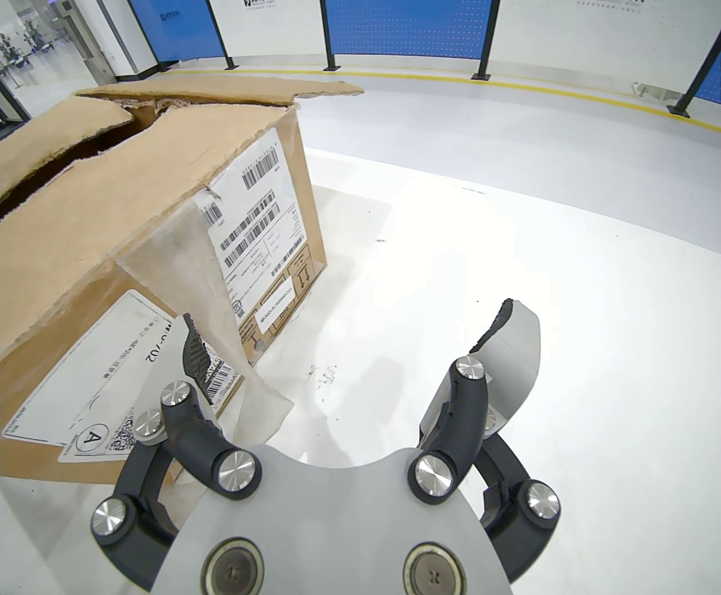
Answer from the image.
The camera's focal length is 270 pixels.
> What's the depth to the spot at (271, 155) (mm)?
169 millimeters
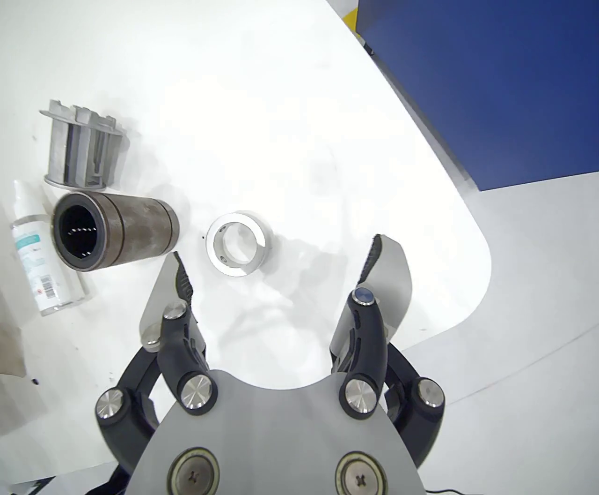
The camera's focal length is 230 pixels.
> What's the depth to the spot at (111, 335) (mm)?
229 millimeters
